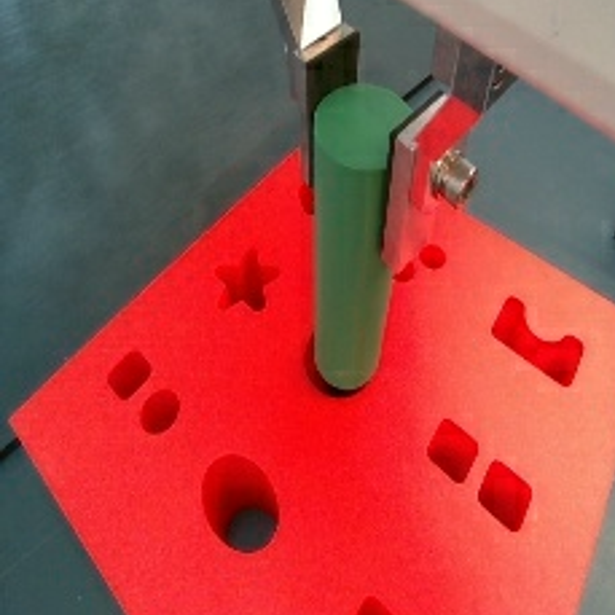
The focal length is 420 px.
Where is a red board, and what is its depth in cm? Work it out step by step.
Location: (468, 484)
Edges: (80, 352), (605, 502)
Apparent size = √((605 - 80)² + (502 - 352)²) = 546 px
Real size ≈ 25.1 cm
Distance from the camera = focal length · real size / apparent size = 420 · 25.1 / 546 = 19.3 cm
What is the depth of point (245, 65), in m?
0.324
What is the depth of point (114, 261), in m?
0.269
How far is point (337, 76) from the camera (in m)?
0.136
